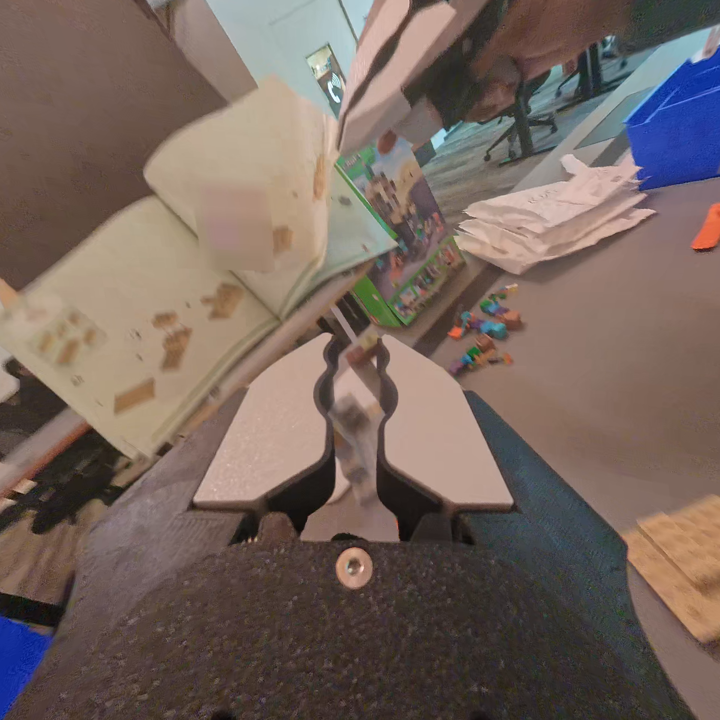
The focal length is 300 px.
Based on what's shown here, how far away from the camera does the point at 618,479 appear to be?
22.3cm

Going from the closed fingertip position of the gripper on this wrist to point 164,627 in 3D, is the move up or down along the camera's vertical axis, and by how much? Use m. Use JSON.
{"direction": "down", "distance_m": 0.047}

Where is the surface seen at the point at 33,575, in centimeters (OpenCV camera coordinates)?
(-246.2, 162.3, 227.5)

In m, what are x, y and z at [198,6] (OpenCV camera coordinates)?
(-1.872, -4.085, 3.495)

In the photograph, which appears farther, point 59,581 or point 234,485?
point 59,581

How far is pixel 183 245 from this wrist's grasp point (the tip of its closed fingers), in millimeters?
262

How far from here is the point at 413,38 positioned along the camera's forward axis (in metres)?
0.17

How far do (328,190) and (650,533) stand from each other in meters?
0.35

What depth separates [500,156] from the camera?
3119 millimetres

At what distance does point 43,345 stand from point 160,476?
327 millimetres

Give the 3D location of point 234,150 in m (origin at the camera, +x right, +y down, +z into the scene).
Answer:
(-0.123, -0.204, 0.294)

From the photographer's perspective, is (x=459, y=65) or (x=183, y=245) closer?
(x=459, y=65)

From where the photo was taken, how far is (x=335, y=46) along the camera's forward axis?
161.49 inches

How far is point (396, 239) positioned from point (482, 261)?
0.17 metres

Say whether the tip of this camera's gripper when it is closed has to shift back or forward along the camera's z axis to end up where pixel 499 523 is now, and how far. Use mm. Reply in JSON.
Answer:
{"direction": "back", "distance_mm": 84}

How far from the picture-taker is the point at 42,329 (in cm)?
27.8

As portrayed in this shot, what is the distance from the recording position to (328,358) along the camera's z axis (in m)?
0.11

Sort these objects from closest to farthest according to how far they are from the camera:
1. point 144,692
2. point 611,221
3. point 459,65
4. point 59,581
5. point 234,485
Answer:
1. point 144,692
2. point 234,485
3. point 459,65
4. point 611,221
5. point 59,581

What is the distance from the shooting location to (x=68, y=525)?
8.420 ft

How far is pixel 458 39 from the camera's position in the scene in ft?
0.52

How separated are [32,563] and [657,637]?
12.714 ft

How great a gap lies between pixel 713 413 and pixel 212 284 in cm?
43.3

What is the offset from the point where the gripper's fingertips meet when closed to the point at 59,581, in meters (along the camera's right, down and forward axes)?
(-1.981, 1.474, 1.851)

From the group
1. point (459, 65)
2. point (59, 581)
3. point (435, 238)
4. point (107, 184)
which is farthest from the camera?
point (59, 581)

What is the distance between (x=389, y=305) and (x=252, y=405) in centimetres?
43.1

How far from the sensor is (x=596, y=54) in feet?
9.07

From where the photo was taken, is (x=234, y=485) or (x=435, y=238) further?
(x=435, y=238)
